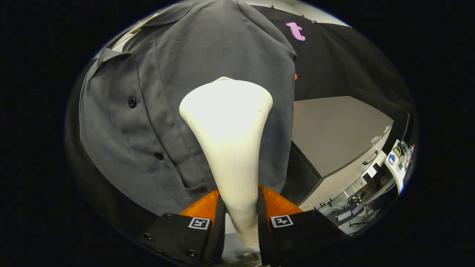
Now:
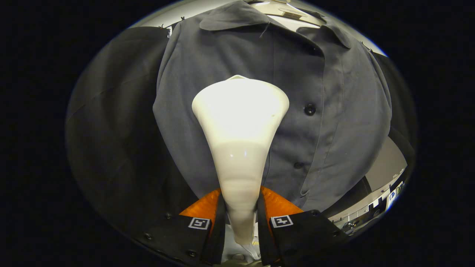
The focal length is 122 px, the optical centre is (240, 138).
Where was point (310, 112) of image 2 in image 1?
[131, 103]
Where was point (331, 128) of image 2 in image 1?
[160, 106]
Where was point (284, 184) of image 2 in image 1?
[163, 179]
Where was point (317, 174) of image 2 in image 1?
[191, 164]
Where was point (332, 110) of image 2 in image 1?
[152, 88]
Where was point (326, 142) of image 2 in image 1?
[164, 123]
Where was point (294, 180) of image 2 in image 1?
[167, 174]
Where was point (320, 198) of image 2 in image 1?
hidden
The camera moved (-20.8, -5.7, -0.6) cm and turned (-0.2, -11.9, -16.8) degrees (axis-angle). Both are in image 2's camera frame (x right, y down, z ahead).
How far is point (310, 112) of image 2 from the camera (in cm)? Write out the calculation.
Same point in image 1: (131, 103)
Lens distortion: too large to triangulate
Depth ≈ 14.9 cm
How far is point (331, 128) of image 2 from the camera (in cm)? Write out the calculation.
Same point in image 1: (160, 106)
Lens distortion: too large to triangulate
Depth ≈ 15.7 cm
